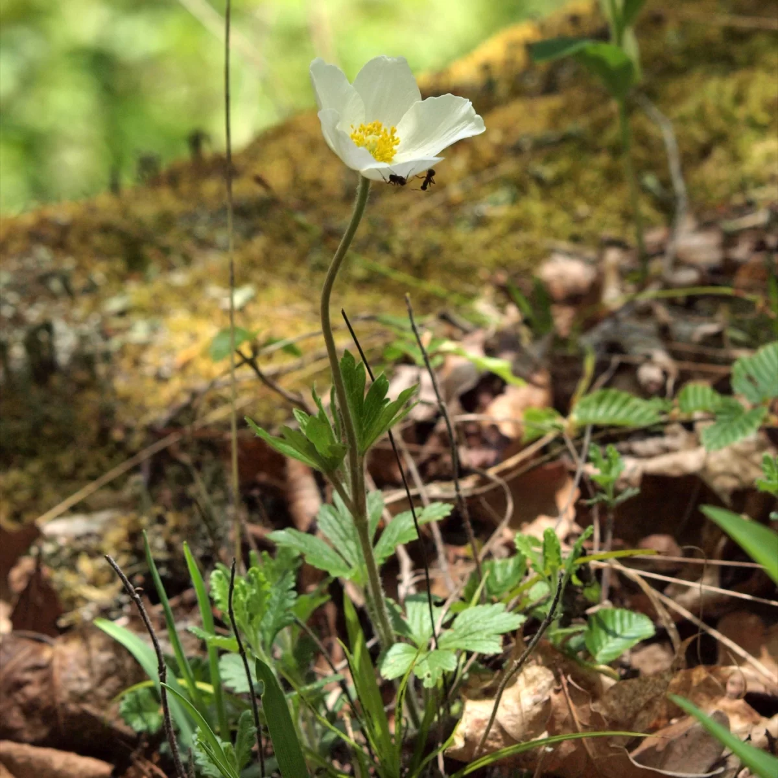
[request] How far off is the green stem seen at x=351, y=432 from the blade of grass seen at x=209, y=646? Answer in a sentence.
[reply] The direct distance between the blade of grass seen at x=209, y=646 and the green stem seen at x=351, y=432 works out to 98 millimeters.
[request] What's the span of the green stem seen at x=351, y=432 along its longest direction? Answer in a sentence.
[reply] Measured end to end, the green stem seen at x=351, y=432 is approximately 147 millimeters.
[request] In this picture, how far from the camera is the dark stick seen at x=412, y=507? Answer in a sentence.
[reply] The camera sees the dark stick seen at x=412, y=507 at a depth of 329 millimeters.
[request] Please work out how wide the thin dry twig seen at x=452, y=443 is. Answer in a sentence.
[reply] Edge to edge, the thin dry twig seen at x=452, y=443 spans 2 millimeters.
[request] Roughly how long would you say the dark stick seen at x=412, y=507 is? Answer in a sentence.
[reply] The object referred to as the dark stick seen at x=412, y=507 is roughly 140 millimeters long.
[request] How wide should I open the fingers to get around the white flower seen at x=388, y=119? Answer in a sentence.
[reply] The true width of the white flower seen at x=388, y=119 is 52 millimeters.
